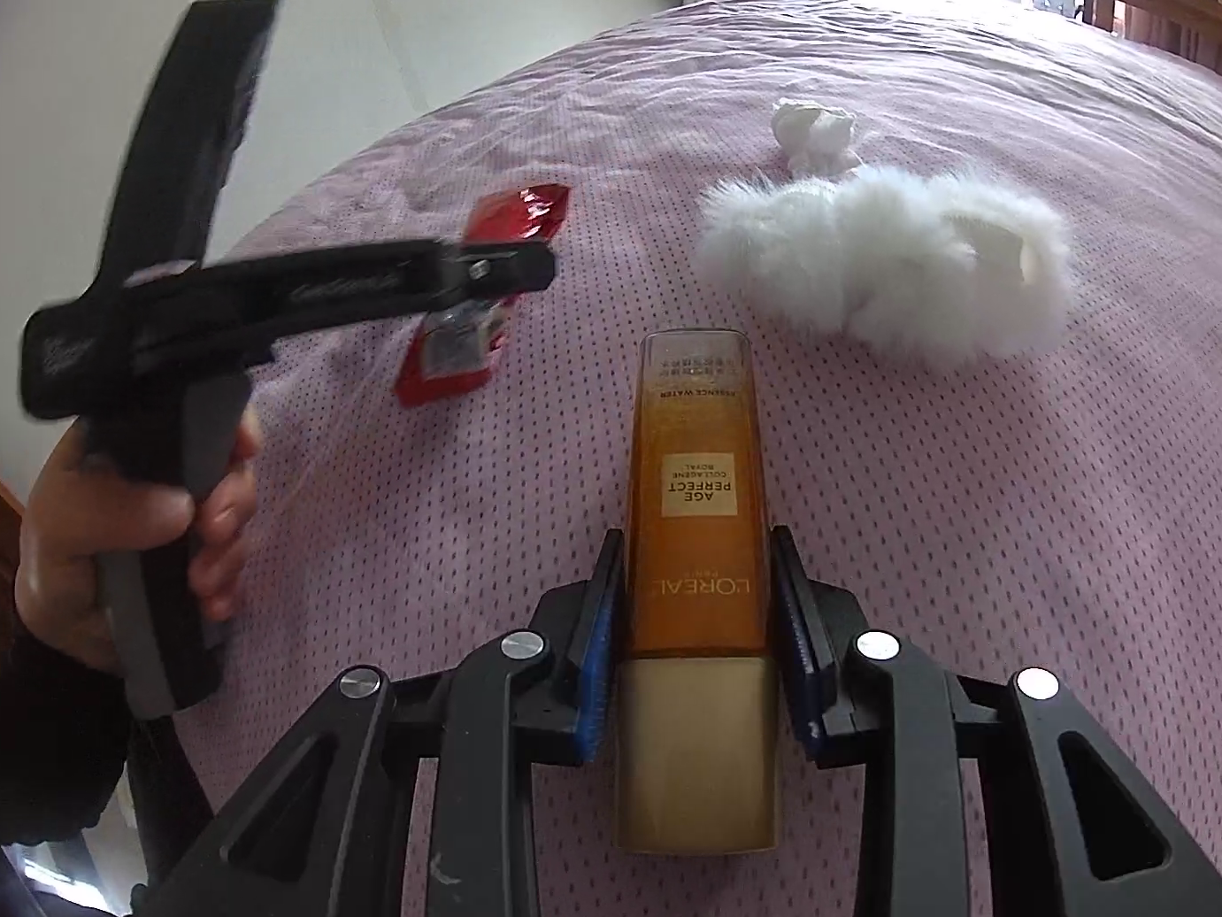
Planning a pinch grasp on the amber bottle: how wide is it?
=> Around 26 millimetres, I'd say.
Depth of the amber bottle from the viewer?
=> Depth: 108 millimetres.
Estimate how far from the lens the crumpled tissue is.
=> Around 216 millimetres.
